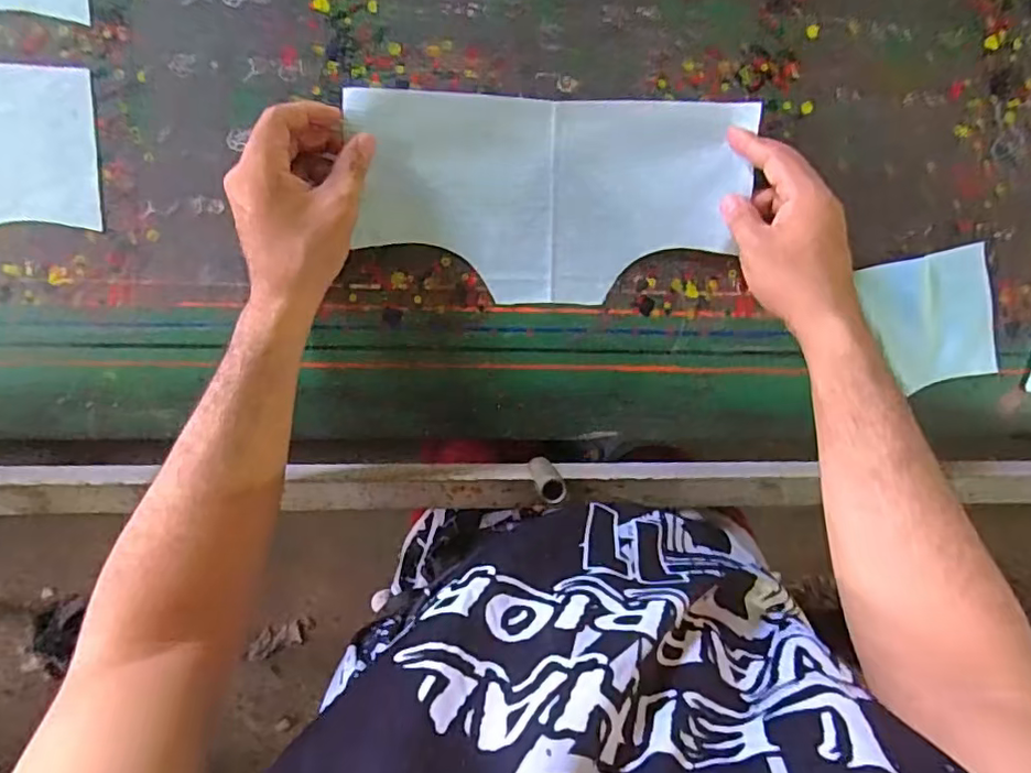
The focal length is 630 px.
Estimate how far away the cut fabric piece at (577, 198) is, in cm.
48.3
